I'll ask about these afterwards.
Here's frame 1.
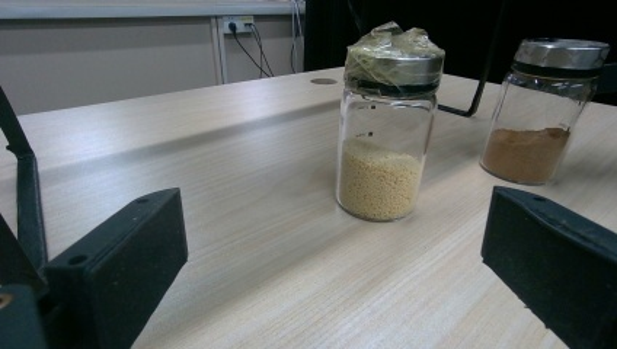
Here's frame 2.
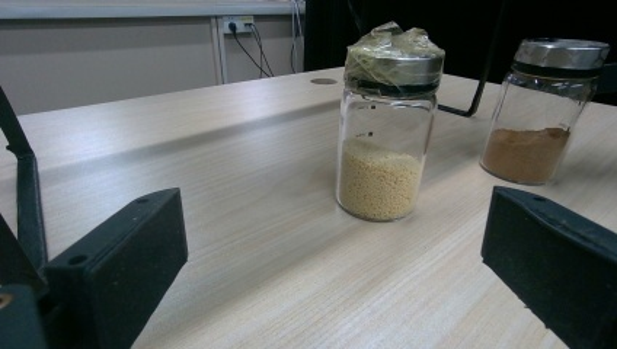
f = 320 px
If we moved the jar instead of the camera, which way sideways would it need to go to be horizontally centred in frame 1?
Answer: left
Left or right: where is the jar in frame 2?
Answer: right
